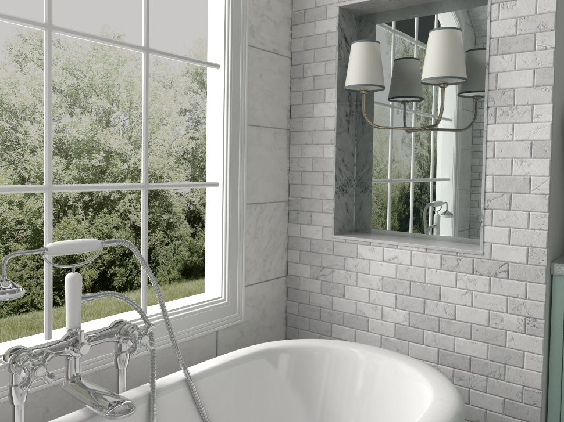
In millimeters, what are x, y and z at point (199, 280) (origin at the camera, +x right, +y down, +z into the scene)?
(-1456, 1221, 9189)

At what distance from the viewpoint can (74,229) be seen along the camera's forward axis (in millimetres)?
7234

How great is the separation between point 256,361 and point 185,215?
697cm

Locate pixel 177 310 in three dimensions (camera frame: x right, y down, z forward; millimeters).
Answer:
(-426, 403, 2115)

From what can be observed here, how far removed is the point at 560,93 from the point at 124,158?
22.2 feet

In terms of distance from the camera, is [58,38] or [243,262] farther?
[58,38]

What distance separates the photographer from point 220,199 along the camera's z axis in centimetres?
228

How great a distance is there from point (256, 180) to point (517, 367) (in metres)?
1.34

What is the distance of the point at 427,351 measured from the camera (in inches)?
87.8

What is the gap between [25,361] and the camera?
135 centimetres

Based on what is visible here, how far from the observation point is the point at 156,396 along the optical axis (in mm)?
1693

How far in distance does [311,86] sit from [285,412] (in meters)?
1.49

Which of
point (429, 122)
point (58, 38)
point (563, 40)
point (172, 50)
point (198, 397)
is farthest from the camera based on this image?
point (172, 50)

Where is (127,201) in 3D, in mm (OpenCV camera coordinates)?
(-2359, -144, 7880)

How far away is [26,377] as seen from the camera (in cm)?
137

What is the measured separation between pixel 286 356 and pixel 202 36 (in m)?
7.75

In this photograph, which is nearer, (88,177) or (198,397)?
(198,397)

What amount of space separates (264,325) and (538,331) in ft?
3.99

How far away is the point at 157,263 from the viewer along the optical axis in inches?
332

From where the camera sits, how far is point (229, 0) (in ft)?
7.25

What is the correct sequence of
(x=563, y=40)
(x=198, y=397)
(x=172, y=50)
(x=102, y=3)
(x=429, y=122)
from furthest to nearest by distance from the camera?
(x=172, y=50)
(x=102, y=3)
(x=429, y=122)
(x=563, y=40)
(x=198, y=397)

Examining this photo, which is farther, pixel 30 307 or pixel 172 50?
pixel 172 50

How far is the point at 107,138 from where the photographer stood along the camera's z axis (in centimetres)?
753
